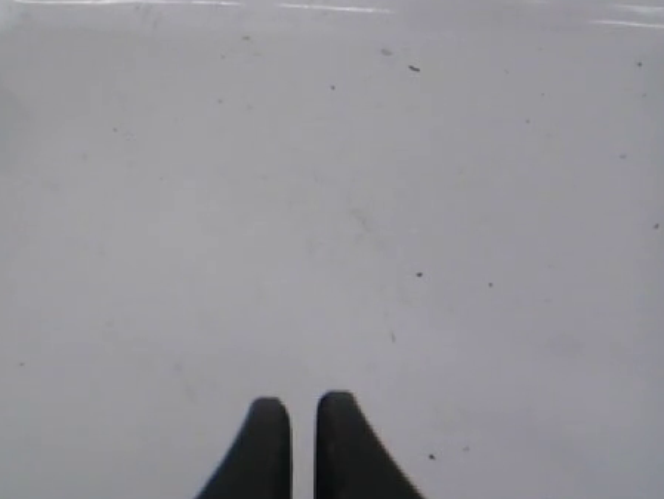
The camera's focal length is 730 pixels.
> Is the point at (500,387) or the tray at pixel (123,150) the nearer one? Use a full sentence.
The nearer to the camera, of the point at (500,387) and the tray at pixel (123,150), is the point at (500,387).
> quick q: the point at (277,39) under 54 cm from the cam?
yep
> How much distance separates the camera from the point at (263,311)? Use a full sentence.
The camera depth at the point at (263,311) is 19.0 cm.
> Looking at this photo, what's the depth of the point at (302,231)? Use a full sentence.
The camera depth at the point at (302,231) is 19.9 cm.
> Looking at this photo, what's the depth of the point at (170,282)? Use a full sentence.
The range from the camera to the point at (170,282) is 19.5 cm.
